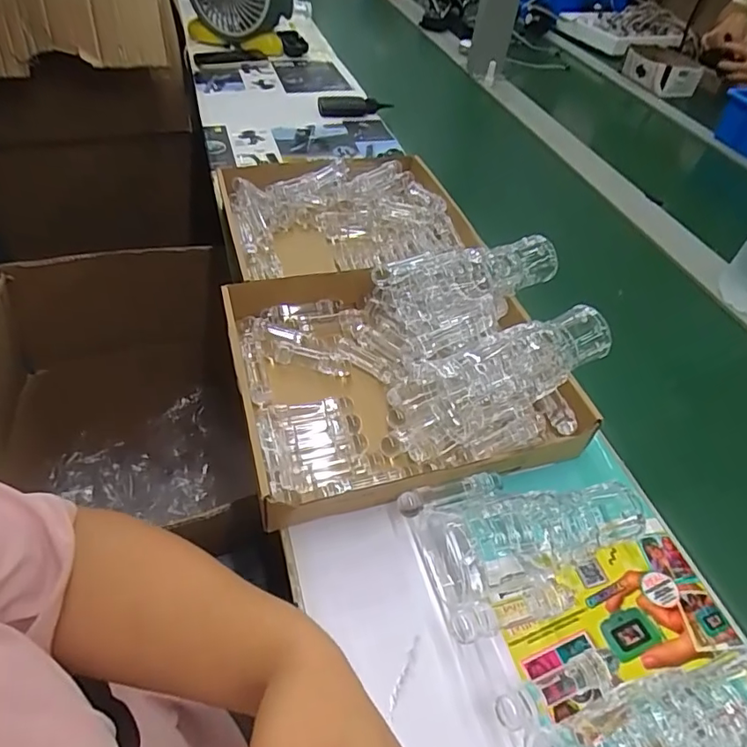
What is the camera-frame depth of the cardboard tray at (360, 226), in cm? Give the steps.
Edges: (230, 227), (446, 205)
Actual size across the view ≈ 30.9 cm
Apparent size = √((446 − 230)² + (227 − 205)²) = 217 px
Focal length ≈ 540 px
Distance from the camera = focal length × actual size ÷ apparent size = 540 × 30.9 ÷ 217 = 76.9 cm
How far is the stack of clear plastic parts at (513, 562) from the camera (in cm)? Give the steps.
Edges: (429, 580), (645, 511)
Actual size across the view ≈ 18.4 cm
Apparent size = √((645 − 429)² + (580 − 511)²) = 227 px
Distance from the camera = focal length × actual size ÷ apparent size = 540 × 18.4 ÷ 227 = 43.8 cm
